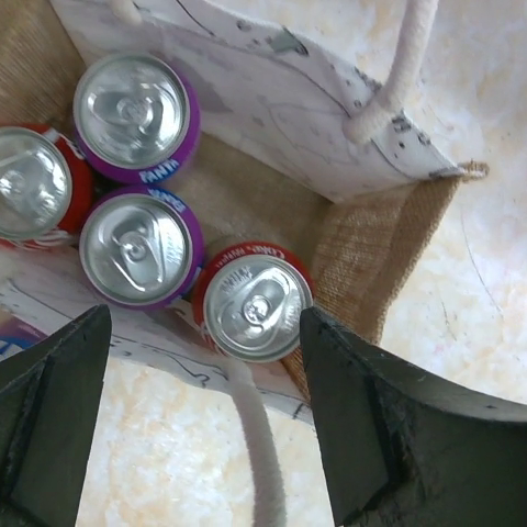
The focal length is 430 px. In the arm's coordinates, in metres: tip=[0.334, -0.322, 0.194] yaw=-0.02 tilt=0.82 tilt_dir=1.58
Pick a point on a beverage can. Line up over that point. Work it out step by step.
Beverage can: pixel (253, 291)
Spot straight below the gripper: (210, 297)
Error right in the image ~ 0.020 m
Error up in the image ~ 0.003 m
Image right, in the arm's axes = (cos(yaw), sin(yaw)) = (cos(-0.02), sin(-0.02)) = (1.000, -0.020)
Image up, in the arm's axes = (-sin(yaw), cos(yaw)) = (0.020, 1.000)
Move = error right * image right + error up * image up = 0.020 * (1.000, -0.020) + 0.003 * (0.020, 1.000) = (0.020, 0.003) m
Goal = tip + move = (0.334, -0.322) + (0.020, 0.003) = (0.354, -0.319) m
Distance to move = sqrt(0.020**2 + 0.003**2) = 0.02022 m
Lined up before moving (within 0.02 m)? 0.02022 >= 0.02, so no
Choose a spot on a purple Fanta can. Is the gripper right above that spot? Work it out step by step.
Purple Fanta can: pixel (11, 337)
Spot straight below the gripper: (210, 297)
Error right in the image ~ -0.122 m
Error up in the image ~ -0.030 m
Image right, in the arm's axes = (cos(yaw), sin(yaw)) = (cos(-0.02), sin(-0.02)) = (1.000, -0.020)
Image up, in the arm's axes = (-sin(yaw), cos(yaw)) = (0.020, 1.000)
Move = error right * image right + error up * image up = -0.122 * (1.000, -0.020) + (-0.030) * (0.020, 1.000) = (-0.123, -0.028) m
Goal = tip + move = (0.334, -0.322) + (-0.123, -0.028) = (0.211, -0.350) m
Distance to move = sqrt((-0.123)**2 + (-0.028)**2) = 0.126 m
Lined up (within 0.02 m)? 0.126 >= 0.02, so no
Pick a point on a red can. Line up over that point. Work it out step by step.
Red can: pixel (23, 176)
Spot straight below the gripper: (210, 297)
Error right in the image ~ -0.089 m
Error up in the image ~ 0.058 m
Image right, in the arm's axes = (cos(yaw), sin(yaw)) = (cos(-0.02), sin(-0.02)) = (1.000, -0.020)
Image up, in the arm's axes = (-sin(yaw), cos(yaw)) = (0.020, 1.000)
Move = error right * image right + error up * image up = -0.089 * (1.000, -0.020) + 0.058 * (0.020, 1.000) = (-0.088, 0.060) m
Goal = tip + move = (0.334, -0.322) + (-0.088, 0.060) = (0.246, -0.262) m
Distance to move = sqrt((-0.088)**2 + 0.060**2) = 0.107 m
Lined up before moving (within 0.02 m)? 0.107 >= 0.02, so no
